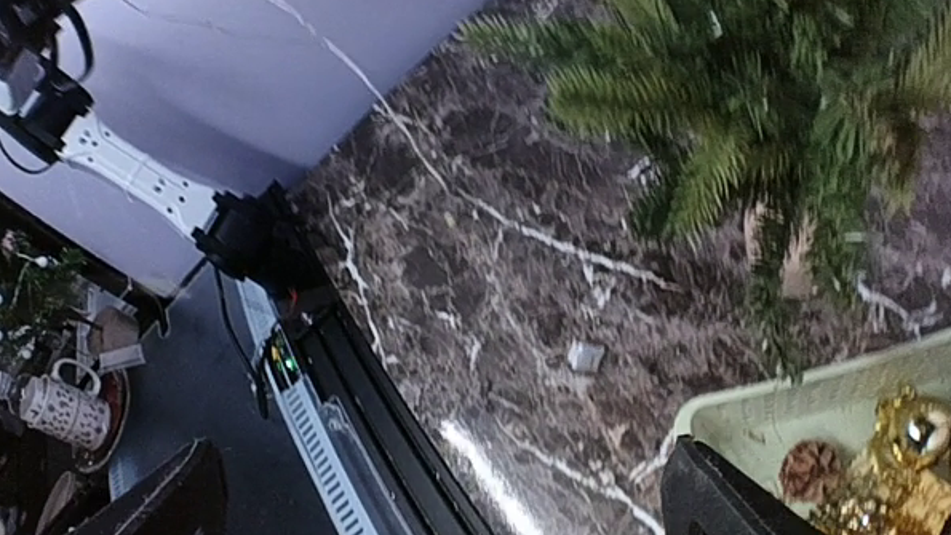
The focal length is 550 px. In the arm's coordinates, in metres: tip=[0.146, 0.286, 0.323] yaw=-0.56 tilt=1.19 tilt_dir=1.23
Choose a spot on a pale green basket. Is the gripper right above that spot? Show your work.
Pale green basket: at (753, 425)
Going straight down, the gripper lands at: (672, 532)
Gap right in the picture ≈ 0.069 m
Gap up in the picture ≈ 0.059 m
Picture right, in the arm's axes = (cos(yaw), sin(yaw)) = (cos(-0.56), sin(-0.56)) = (0.847, -0.531)
Picture up, in the arm's axes = (-sin(yaw), cos(yaw)) = (0.531, 0.847)
Move = gap right · picture right + gap up · picture up = 0.069 · (0.847, -0.531) + 0.059 · (0.531, 0.847) = (0.090, 0.013) m
Goal = tip + move = (0.146, 0.286) + (0.090, 0.013) = (0.236, 0.299) m
Distance to move = √(0.090² + 0.013²) = 0.091 m
Lined up (within 0.02 m)? 0.091 ≥ 0.02, so no
